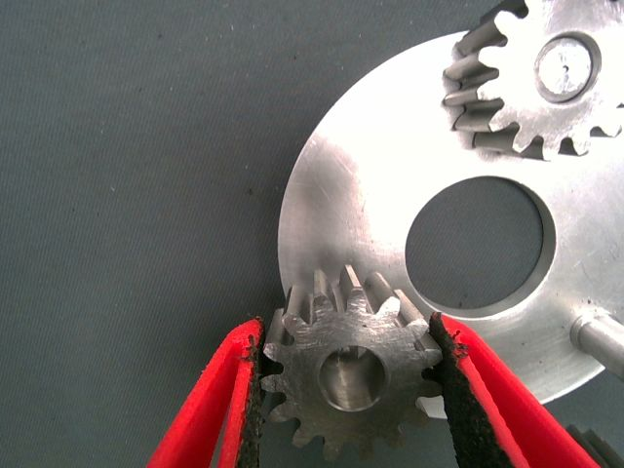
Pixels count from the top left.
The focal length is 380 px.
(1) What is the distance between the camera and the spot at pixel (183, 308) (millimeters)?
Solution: Approximately 142 mm.
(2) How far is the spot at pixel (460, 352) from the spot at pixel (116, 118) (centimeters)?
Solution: Roughly 12.4 cm.
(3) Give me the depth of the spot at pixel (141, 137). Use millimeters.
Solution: About 125 mm.
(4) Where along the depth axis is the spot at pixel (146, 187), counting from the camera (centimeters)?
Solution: The camera is 13.0 cm from the spot at pixel (146, 187).
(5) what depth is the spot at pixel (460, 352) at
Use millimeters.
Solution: I'd estimate 78 mm.
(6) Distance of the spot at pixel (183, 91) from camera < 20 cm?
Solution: yes
